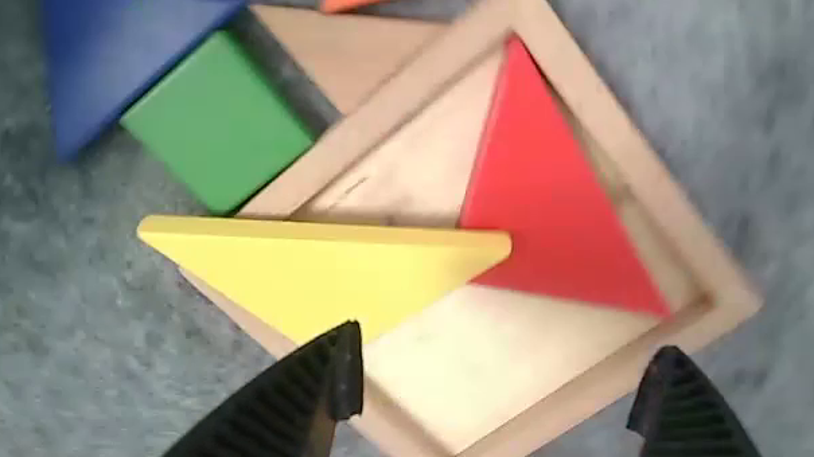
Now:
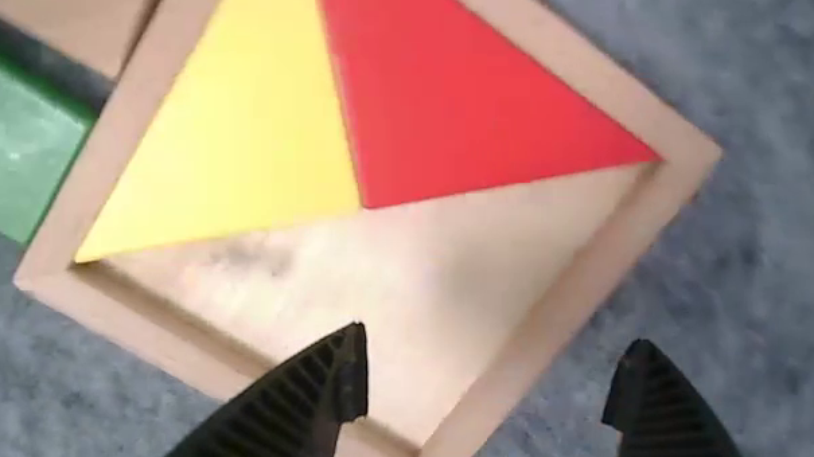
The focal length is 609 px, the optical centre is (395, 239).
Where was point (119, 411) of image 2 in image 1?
[230, 353]
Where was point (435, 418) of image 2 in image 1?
[474, 434]
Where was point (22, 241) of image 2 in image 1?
[213, 210]
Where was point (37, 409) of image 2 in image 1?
[162, 331]
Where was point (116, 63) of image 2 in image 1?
[346, 102]
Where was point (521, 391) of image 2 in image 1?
[554, 440]
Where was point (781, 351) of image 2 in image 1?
hidden
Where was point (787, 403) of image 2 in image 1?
out of view
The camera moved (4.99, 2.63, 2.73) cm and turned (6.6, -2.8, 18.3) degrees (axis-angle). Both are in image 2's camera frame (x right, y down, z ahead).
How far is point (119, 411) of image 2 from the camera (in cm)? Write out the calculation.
Same point in image 1: (230, 353)
Lens distortion: small
Corrected for the turn = (230, 353) rotated by (-6.6, 2.8, -18.3) degrees = (312, 468)
Parallax in x = 312 - 119 = 193 px
Pixels from centre = 312 - 395 = -83 px
Depth = (focal length * move right - pixels from centre * move ahead) / parallax = (609 * 4.99 - (-83) * 2.73) / 193 = (3038.91 - (-226.59)) / 193 = 3265.5 / 193 = 16.9 cm
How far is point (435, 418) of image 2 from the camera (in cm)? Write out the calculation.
Same point in image 1: (474, 434)
Lens distortion: small
Corrected for the turn = (474, 434) rotated by (-6.6, 2.8, -18.3) degrees = (580, 474)
Parallax in x = 580 - 435 = 145 px
Pixels from centre = 580 - 395 = 185 px
Depth = (focal length * move right - pixels from centre * move ahead) / parallax = (609 * 4.99 - 185 * 2.73) / 145 = (3038.91 - 505.05) / 145 = 2533.86 / 145 = 17.5 cm
